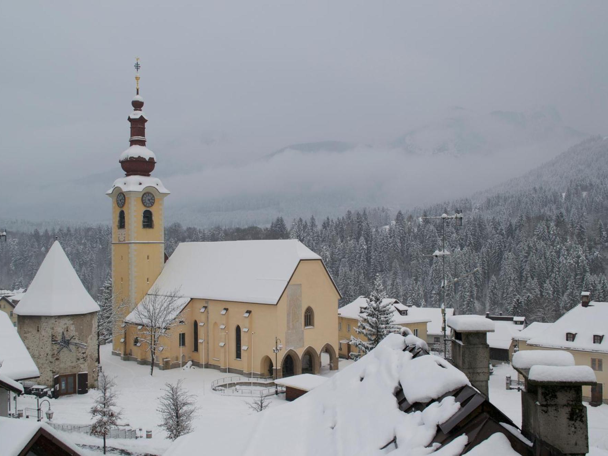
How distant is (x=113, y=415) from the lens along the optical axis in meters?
21.7

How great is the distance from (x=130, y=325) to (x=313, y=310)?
15.8 metres

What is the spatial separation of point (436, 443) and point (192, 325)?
3752cm

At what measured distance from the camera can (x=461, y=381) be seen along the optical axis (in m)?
5.47

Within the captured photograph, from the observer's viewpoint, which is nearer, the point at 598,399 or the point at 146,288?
the point at 598,399

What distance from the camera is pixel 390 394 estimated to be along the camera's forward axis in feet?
21.6

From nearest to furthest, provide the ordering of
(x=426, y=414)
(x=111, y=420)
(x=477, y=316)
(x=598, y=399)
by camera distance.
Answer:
(x=426, y=414) → (x=477, y=316) → (x=111, y=420) → (x=598, y=399)

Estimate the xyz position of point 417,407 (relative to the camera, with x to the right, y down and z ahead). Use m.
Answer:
(1.31, 2.09, 5.88)

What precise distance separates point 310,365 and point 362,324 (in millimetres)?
5354

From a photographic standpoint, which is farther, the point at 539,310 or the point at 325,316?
the point at 539,310

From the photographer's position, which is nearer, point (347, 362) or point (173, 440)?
point (173, 440)

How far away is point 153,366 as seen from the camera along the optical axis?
38.0 meters

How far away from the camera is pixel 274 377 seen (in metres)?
35.1

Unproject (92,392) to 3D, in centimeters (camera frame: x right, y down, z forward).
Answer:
(-1348, 1051, 3185)

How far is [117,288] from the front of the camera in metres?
44.9

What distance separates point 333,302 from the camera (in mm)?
39461

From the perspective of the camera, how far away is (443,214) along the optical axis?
22.5 meters

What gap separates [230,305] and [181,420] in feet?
53.6

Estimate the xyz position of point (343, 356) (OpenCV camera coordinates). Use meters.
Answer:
(3.87, 12.55, 49.28)

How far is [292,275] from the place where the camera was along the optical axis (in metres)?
36.4

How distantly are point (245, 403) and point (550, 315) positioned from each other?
6163 cm

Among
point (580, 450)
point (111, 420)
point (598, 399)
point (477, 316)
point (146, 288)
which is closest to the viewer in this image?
point (580, 450)

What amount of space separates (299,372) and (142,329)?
45.2 feet
